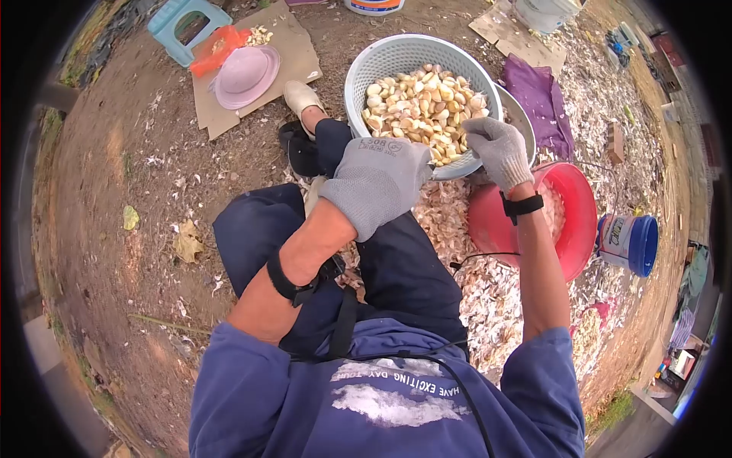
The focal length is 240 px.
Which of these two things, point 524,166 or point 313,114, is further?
point 313,114

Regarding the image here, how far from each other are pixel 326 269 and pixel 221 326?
0.166 metres

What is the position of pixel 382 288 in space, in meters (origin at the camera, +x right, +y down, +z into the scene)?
(0.022, 0.099, 0.424)

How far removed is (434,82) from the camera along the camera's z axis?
1.256 feet

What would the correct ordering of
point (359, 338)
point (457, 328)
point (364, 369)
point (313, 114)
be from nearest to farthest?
1. point (364, 369)
2. point (359, 338)
3. point (457, 328)
4. point (313, 114)

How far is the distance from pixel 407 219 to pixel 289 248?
0.238 meters

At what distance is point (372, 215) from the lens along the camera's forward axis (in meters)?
0.219

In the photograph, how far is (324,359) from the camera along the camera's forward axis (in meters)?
0.371

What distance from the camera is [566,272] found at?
50.0 cm

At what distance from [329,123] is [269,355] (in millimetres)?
582

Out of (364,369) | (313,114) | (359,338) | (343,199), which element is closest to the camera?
(343,199)

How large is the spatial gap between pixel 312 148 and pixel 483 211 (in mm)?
575

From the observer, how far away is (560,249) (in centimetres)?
53.8

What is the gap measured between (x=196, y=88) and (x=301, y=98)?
22.57 inches

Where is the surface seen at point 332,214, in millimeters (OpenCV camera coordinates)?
(-36, -19, 220)

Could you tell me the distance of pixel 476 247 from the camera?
774 mm

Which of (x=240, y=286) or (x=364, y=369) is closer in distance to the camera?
(x=364, y=369)

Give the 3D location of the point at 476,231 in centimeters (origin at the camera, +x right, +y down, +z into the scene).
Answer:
(35.2, -0.7, 73.1)

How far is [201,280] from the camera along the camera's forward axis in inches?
31.13

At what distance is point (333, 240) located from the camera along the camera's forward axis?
0.222 m

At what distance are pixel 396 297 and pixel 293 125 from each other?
2.110 feet

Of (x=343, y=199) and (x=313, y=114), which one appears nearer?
(x=343, y=199)

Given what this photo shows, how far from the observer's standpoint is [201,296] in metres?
0.795
